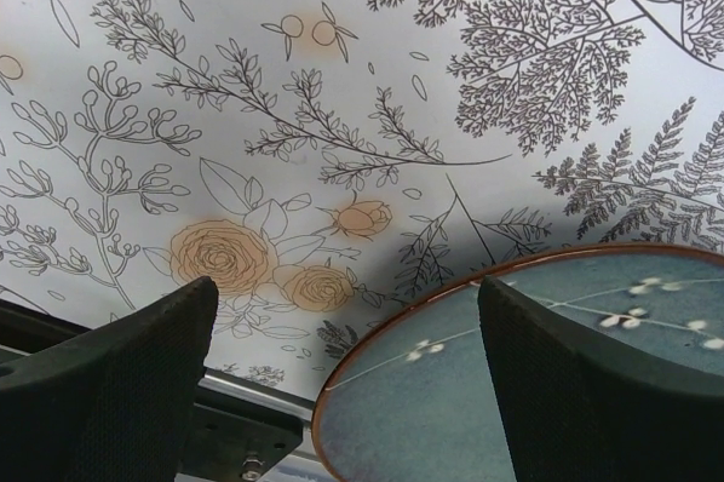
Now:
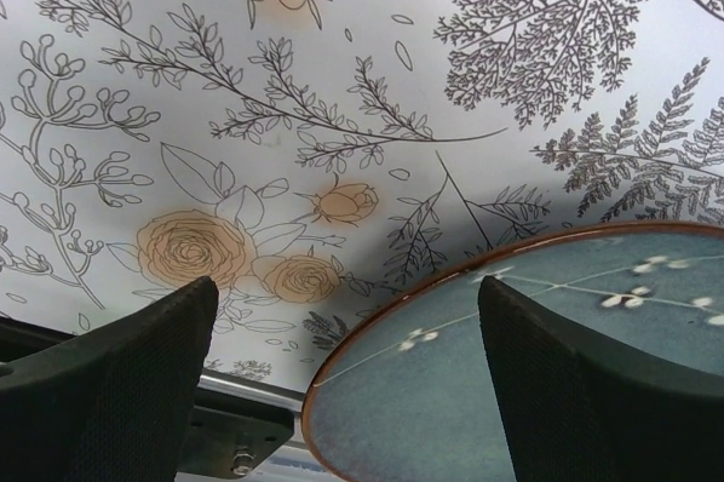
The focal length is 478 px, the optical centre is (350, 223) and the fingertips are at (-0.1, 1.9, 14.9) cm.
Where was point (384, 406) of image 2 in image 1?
[390, 416]
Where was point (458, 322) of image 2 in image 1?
[463, 336]
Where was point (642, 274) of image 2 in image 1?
[638, 295]
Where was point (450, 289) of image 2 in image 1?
[455, 301]
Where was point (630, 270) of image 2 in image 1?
[626, 291]
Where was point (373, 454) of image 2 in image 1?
[378, 465]
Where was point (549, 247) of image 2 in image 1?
[548, 264]
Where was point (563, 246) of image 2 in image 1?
[562, 263]
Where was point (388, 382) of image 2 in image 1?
[395, 392]
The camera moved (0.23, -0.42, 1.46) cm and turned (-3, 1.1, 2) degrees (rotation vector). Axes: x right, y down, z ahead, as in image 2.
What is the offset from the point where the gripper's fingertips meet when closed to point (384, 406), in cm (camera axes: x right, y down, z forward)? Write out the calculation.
In image 1: (390, 416)
Lens distortion: small
Without the rotation = (390, 416) rotated by (3, -1.1, -2) degrees = (386, 386)
Parallax in y = 386 - 406 = -20 px
Pixels from centre = 386 - 223 = 163 px
Depth = (focal length × move down - pixels from centre × move ahead) / parallax = (478 × (-0.42) - 163 × 1.46) / (-20) = (-200.76 - 237.98) / (-20) = -438.74 / (-20) = 21.9 cm
Right of the camera = (x - centre x) × depth / focal length = (384 - 350) × 21.9 / 478 = 1.6 cm
Down from the camera = (y - centre y) × depth / focal length = (406 - 223) × 21.9 / 478 = 8.4 cm
From the fingertips = (right, down, depth) - fingertips = (1.6, 8.4, 21.9) - (-0.1, 1.9, 14.9) = (1.7, 6.5, 7.0) cm
Is that point where the fingertips would close? no
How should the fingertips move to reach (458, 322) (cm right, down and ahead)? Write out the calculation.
In image 1: (463, 336)
Lens distortion: small
Without the rotation = (463, 336) rotated by (3, -1.1, -2) degrees = (456, 306)
Parallax in y = 306 - 322 = -16 px
Pixels from centre = 306 - 223 = 83 px
Depth = (focal length × move down - pixels from centre × move ahead) / parallax = (478 × (-0.42) - 83 × 1.46) / (-16) = (-200.76 - 121.18) / (-16) = -321.94 / (-16) = 20.1 cm
Right of the camera = (x - centre x) × depth / focal length = (458 - 350) × 20.1 / 478 = 4.5 cm
Down from the camera = (y - centre y) × depth / focal length = (322 - 223) × 20.1 / 478 = 4.2 cm
From the fingertips = (right, down, depth) - fingertips = (4.5, 4.2, 20.1) - (-0.1, 1.9, 14.9) = (4.6, 2.3, 5.2) cm
Is that point where the fingertips would close? no
